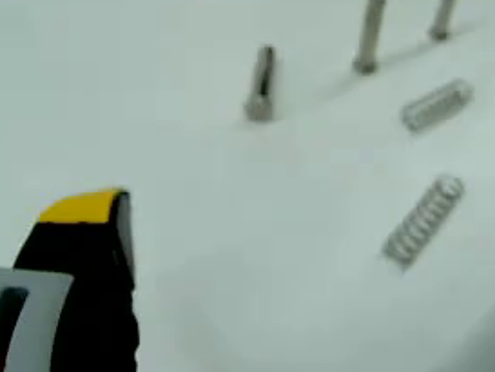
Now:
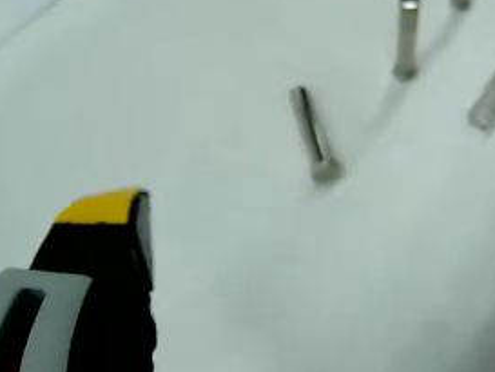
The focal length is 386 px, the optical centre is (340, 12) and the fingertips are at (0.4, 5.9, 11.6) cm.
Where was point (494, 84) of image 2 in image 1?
[435, 95]
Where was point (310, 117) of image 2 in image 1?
[269, 67]
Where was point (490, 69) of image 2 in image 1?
[437, 84]
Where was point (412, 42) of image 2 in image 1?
[374, 38]
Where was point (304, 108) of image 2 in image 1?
[266, 60]
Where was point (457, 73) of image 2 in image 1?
[409, 82]
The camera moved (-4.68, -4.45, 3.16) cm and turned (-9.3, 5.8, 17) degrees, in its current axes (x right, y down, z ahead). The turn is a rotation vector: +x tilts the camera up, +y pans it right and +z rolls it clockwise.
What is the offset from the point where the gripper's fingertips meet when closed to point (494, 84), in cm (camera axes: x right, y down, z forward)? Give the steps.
In image 1: (435, 95)
Lens distortion: large, but it mostly cancels out here
With the camera's turn undone = (435, 95) rotated by (9.3, -5.8, -17) degrees = (404, 7)
Disparity in x = 404 − 494 = -90 px
Pixels from centre = 404 − 340 = 64 px
Depth = (focal length × move right − pixels from centre × move ahead) ÷ disparity = (386 × (-4.68) − 64 × 3.16) ÷ (-90) = (-1806.48 − 202.24) ÷ (-90) = -2008.72 ÷ (-90) = 22.3 cm
Right of the camera ≈ 9.5 cm
Down from the camera ≈ 4.4 cm
Offset = (right, down, depth) − fingertips = (9.5, 4.4, 22.3) − (0.4, 5.9, 11.6) = (9.1, -1.5, 10.7) cm
Would the fingertips close on that exact spot? no
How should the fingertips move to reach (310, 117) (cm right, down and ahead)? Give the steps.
In image 1: (269, 67)
Lens distortion: small
With the camera's turn undone = (269, 67) rotated by (9.3, -5.8, -17) degrees = (240, 30)
Disparity in y = 30 − 117 = -87 px
Pixels from centre = 30 − 12 = 18 px
Depth = (focal length × move down − pixels from centre × move ahead) ÷ disparity = (386 × (-4.45) − 18 × 3.16) ÷ (-87) = (-1717.7 − 56.88) ÷ (-87) = -1774.58 ÷ (-87) = 20.4 cm
Right of the camera = (x − centre x) × depth ÷ focal length = (310 − 340) × 20.4 ÷ 386 = -1.6 cm
Down from the camera = (y − centre y) × depth ÷ focal length = (117 − 12) × 20.4 ÷ 386 = 5.5 cm
Offset = (right, down, depth) − fingertips = (-1.6, 5.5, 20.4) − (0.4, 5.9, 11.6) = (-2.0, -0.4, 8.8) cm
Would the fingertips close on that exact spot? no
